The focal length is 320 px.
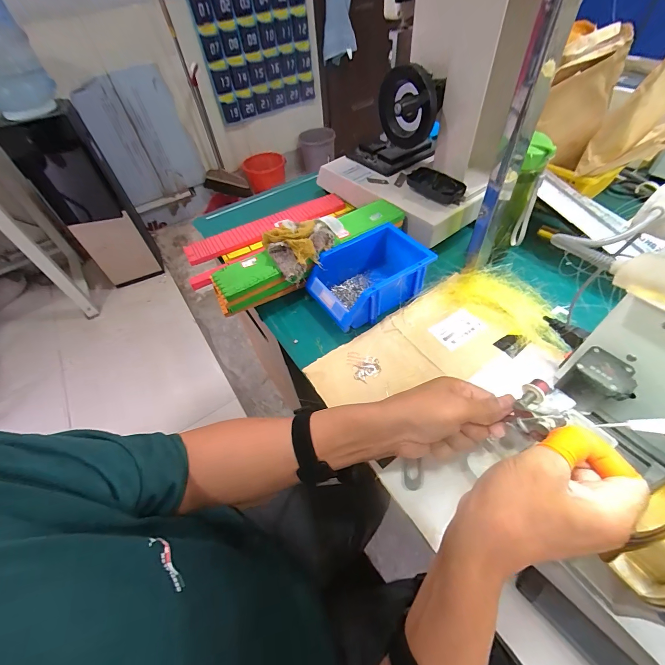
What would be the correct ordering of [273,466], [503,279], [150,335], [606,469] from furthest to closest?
[150,335] > [503,279] > [273,466] > [606,469]

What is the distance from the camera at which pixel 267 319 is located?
1.775 ft

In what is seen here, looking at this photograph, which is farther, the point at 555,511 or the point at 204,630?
the point at 204,630

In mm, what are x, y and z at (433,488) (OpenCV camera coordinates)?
(115, 177, 362)

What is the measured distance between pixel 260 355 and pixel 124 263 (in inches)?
43.47

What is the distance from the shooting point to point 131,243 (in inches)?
67.23

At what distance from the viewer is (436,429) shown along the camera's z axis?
0.298m

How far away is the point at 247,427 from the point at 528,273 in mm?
511

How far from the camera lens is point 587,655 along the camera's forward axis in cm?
26.5

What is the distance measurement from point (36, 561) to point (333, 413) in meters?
0.232

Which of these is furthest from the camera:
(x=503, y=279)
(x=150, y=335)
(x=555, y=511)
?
(x=150, y=335)

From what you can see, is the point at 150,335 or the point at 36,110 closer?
the point at 36,110

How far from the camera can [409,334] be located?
0.492 metres

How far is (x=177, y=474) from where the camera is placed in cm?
33.0

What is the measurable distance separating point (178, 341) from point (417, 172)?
4.979 feet

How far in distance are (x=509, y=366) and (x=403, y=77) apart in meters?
0.501

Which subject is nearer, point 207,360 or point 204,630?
point 204,630

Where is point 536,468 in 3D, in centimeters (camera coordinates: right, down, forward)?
(13.3, 8.9, 21.0)

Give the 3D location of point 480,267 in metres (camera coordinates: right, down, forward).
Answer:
(0.237, -0.104, 0.514)

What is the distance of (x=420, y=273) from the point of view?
490mm

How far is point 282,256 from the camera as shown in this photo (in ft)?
1.683

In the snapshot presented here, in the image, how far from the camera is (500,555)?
207mm

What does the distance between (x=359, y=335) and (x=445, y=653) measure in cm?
35.5
